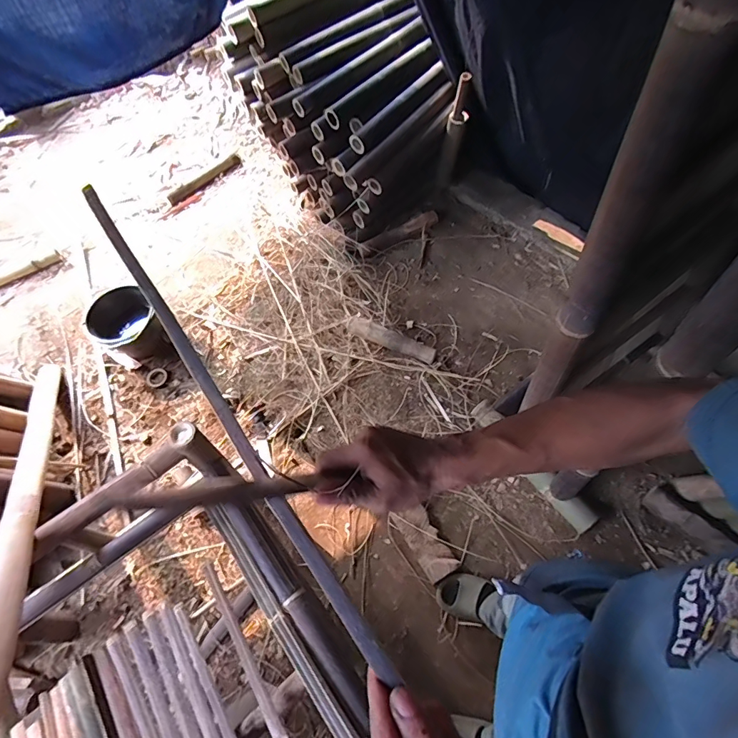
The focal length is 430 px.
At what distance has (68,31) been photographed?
145.0 centimetres

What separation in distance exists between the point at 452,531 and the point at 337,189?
1379 mm

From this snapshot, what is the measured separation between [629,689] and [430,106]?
1809 mm

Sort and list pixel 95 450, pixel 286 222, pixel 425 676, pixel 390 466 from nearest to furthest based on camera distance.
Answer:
pixel 390 466, pixel 425 676, pixel 95 450, pixel 286 222

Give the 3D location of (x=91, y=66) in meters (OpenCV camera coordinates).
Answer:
(-1.004, -1.097, 1.554)

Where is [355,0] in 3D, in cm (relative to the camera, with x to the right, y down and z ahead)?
(-5.3, -147.6, 171.9)

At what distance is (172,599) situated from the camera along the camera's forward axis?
1.306 metres

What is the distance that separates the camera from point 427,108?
1639 millimetres

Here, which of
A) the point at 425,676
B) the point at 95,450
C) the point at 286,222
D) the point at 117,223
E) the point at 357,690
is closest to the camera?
the point at 357,690

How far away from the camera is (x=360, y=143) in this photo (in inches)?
62.73

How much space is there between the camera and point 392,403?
5.173ft

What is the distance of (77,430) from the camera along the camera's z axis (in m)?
1.598

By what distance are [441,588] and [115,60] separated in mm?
2133

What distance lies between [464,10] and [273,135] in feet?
2.920

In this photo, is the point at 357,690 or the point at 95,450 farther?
the point at 95,450

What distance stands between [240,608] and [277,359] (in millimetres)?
856

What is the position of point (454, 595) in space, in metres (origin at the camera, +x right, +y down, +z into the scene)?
(0.242, 0.644, 1.220)

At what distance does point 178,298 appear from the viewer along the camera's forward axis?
1.869 meters

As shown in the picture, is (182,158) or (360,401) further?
(182,158)

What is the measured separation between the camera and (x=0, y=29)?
1337mm

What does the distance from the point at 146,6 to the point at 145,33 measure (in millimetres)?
83

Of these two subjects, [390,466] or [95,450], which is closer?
[390,466]

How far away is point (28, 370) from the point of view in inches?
68.40
